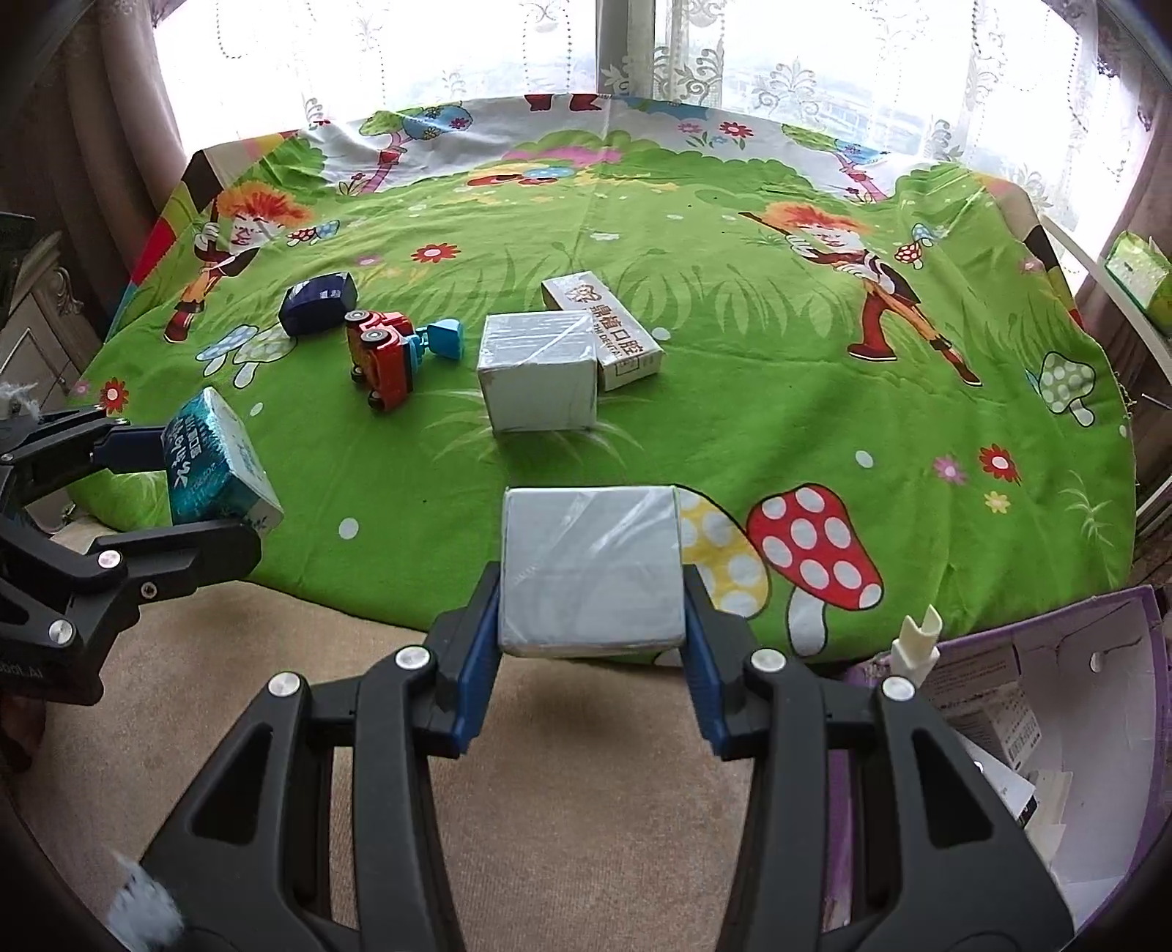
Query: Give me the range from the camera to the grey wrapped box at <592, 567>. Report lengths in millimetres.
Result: That's 103 millimetres.
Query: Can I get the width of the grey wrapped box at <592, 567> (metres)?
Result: 0.042 metres, roughly.
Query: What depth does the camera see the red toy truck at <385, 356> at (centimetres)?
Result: About 18.1 centimetres from the camera.
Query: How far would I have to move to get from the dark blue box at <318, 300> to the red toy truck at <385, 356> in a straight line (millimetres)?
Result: It's about 104 millimetres.
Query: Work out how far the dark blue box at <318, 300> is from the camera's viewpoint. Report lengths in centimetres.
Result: Around 22.8 centimetres.
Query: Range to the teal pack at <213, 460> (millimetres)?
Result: 97 millimetres from the camera.
